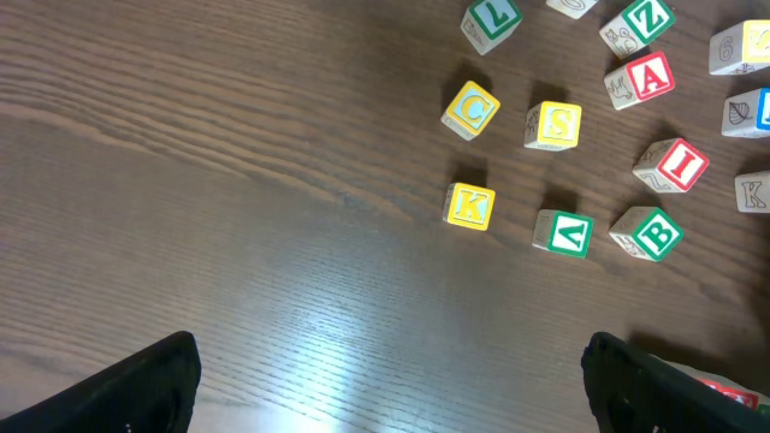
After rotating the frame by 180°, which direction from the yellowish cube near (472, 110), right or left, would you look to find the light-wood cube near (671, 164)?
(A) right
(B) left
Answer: B
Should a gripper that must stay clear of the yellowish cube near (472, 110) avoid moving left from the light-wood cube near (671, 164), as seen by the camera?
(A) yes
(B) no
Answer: A
